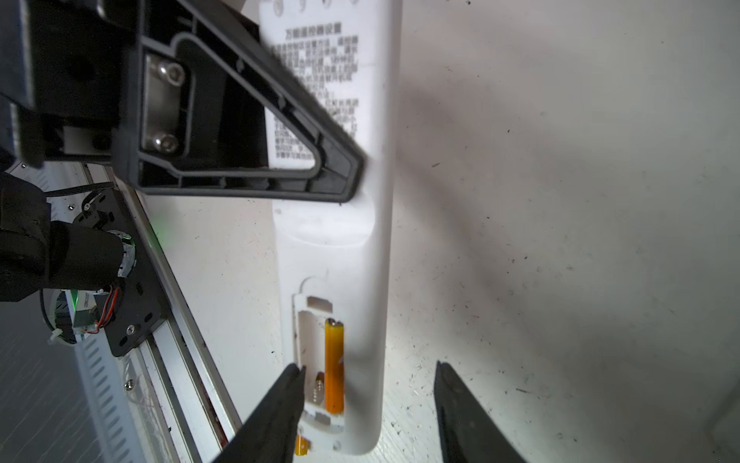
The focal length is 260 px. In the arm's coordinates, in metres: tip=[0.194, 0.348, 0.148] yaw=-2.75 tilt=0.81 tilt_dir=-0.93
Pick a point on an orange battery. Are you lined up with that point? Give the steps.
Orange battery: pixel (332, 328)
Where the gripper would land, going straight down: (373, 369)
Gap right in the picture: about -0.014 m
Gap up in the picture: about 0.016 m
Picture right, in the arm's axes = (cos(yaw), sin(yaw)) = (cos(-2.75), sin(-2.75)) = (-0.924, -0.382)
Picture up, in the arm's axes = (-sin(yaw), cos(yaw)) = (0.382, -0.924)
Move = gap right * picture right + gap up * picture up = -0.014 * (-0.924, -0.382) + 0.016 * (0.382, -0.924) = (0.019, -0.009) m
Target = tip + move = (0.194, 0.348) + (0.019, -0.009) = (0.213, 0.339) m
Length of the move = sqrt(0.019^2 + (-0.009)^2) = 0.021 m
Lined up (within 0.02 m)? 0.021 >= 0.02, so no
